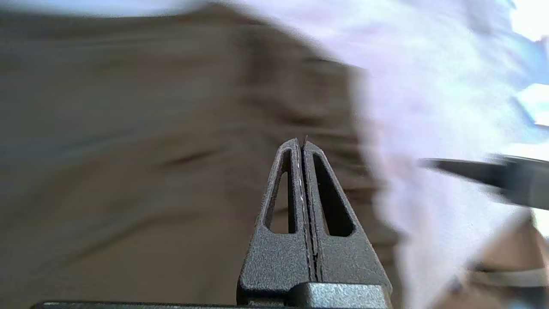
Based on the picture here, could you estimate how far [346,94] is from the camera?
12.80 inches

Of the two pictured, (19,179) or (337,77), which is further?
(337,77)

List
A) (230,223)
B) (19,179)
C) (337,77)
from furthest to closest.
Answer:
(337,77) → (230,223) → (19,179)

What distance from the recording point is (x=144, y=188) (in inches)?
7.49

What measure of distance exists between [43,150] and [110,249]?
0.07 metres

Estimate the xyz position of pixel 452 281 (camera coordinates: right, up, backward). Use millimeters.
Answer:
(271, -187, -417)

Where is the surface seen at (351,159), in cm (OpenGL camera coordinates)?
(8.5, -0.1, -30.8)

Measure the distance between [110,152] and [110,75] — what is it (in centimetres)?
5.4

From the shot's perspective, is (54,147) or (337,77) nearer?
(54,147)

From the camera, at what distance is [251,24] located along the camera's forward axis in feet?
0.85

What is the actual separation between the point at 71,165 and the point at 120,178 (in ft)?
0.09

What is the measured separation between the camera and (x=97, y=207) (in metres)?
0.17

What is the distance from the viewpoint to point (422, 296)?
0.37 meters

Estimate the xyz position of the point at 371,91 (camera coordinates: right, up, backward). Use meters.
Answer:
(0.131, 0.090, -0.371)

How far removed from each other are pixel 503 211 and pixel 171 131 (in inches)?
24.61

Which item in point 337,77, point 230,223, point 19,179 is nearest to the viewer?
point 19,179

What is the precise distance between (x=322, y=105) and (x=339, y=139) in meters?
0.04

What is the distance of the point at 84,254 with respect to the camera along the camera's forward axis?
165 mm

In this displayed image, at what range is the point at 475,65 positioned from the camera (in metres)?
0.55

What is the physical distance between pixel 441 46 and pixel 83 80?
546 millimetres

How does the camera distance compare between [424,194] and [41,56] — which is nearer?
[41,56]

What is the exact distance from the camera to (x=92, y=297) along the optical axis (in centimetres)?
16.7

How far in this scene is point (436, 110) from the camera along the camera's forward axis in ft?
1.46
